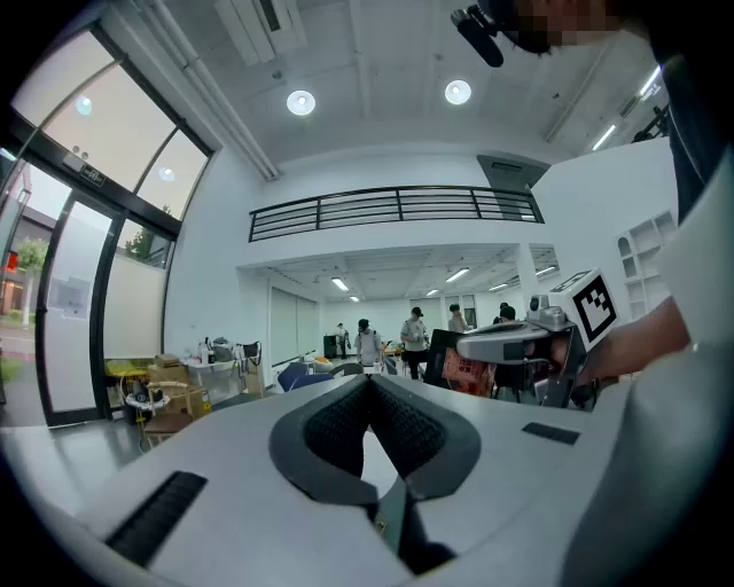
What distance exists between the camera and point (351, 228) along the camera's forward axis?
3232mm

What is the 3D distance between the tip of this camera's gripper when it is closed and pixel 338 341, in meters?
8.91

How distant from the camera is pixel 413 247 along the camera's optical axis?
318.4cm

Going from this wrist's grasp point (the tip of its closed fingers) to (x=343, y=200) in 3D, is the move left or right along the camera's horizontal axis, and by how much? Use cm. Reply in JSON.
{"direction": "left", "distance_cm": 58.7}

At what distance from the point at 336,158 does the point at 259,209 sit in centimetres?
246.2

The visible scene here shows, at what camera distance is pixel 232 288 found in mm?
3150

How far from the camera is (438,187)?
357.1cm

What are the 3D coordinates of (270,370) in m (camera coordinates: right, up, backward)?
(-2.757, -2.230, -4.202)

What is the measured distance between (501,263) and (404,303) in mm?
4856

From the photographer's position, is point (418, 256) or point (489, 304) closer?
point (418, 256)

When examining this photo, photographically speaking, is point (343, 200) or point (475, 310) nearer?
point (343, 200)

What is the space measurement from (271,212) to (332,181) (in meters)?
1.70

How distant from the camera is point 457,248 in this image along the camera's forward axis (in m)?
3.28

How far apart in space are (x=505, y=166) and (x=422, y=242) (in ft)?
17.78

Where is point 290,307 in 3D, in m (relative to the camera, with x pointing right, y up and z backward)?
(-2.983, -0.638, -6.252)

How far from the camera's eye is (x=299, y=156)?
3856mm

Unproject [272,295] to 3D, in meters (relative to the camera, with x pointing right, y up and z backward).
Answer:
(-3.067, -0.131, -5.083)

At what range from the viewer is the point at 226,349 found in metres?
2.12

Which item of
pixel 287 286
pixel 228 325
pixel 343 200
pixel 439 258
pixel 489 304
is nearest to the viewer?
pixel 228 325

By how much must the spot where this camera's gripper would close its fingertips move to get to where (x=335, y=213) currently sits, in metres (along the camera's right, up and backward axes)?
(-0.746, 1.756, -3.476)

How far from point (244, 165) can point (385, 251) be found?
13.998ft

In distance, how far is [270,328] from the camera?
441.1cm

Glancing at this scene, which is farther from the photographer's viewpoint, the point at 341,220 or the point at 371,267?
the point at 371,267

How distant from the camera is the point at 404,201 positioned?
3.59 meters

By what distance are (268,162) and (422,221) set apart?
4.28m

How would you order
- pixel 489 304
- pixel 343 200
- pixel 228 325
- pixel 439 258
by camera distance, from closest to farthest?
pixel 228 325
pixel 343 200
pixel 439 258
pixel 489 304

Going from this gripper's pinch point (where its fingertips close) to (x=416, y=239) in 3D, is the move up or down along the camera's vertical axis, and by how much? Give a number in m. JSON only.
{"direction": "up", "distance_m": 1.041}
